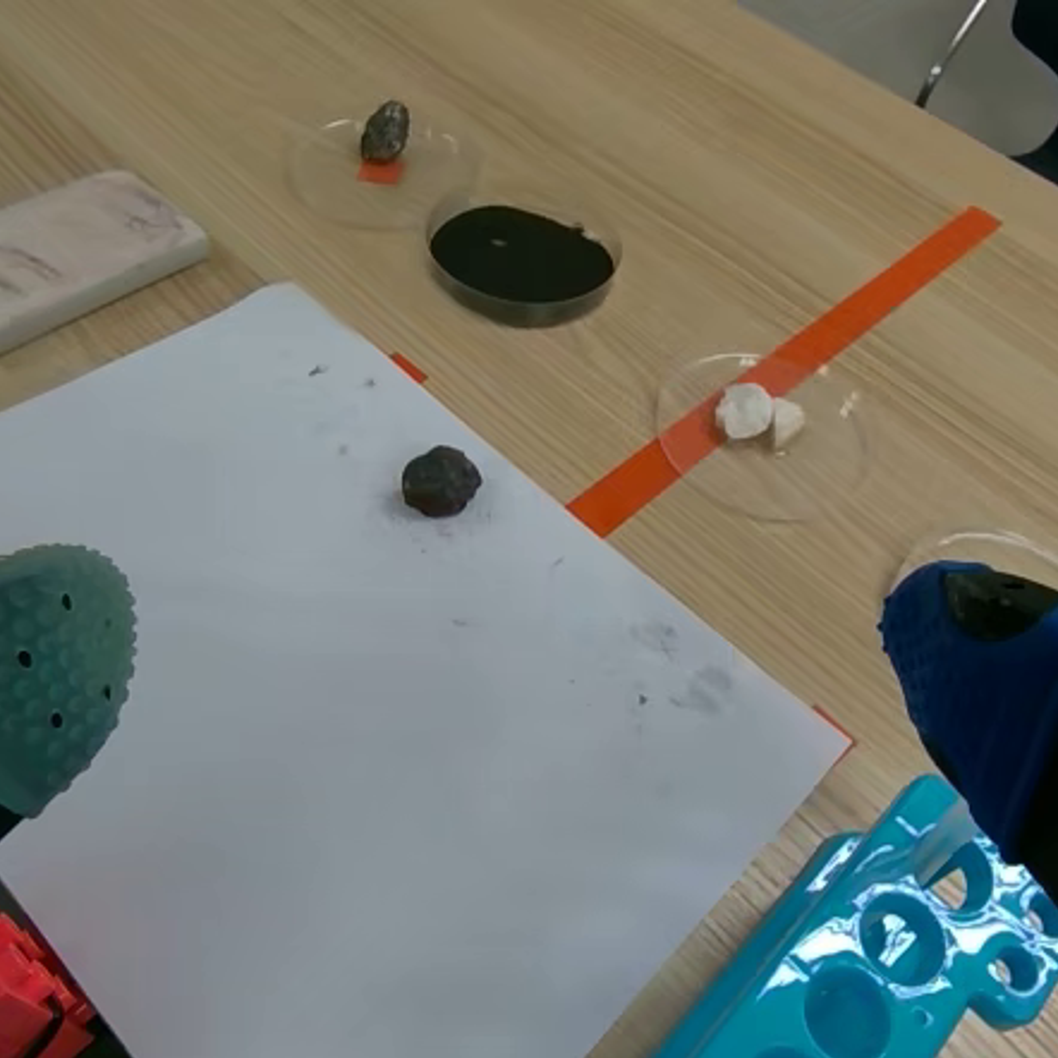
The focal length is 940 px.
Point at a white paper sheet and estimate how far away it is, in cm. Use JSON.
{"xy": [432, 779], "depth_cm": 29.1}
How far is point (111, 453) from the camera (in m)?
0.342
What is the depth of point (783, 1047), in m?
0.197
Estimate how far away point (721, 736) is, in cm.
31.4
